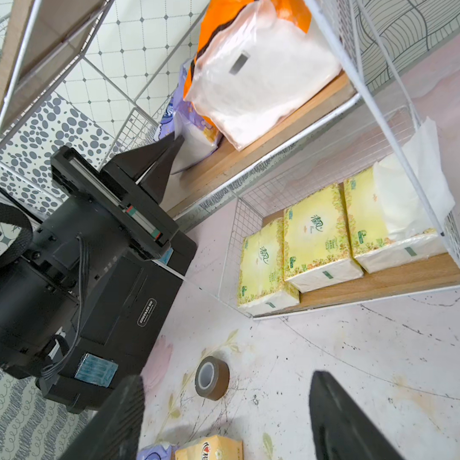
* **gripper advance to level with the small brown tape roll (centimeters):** 24.0
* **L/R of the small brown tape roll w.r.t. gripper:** left
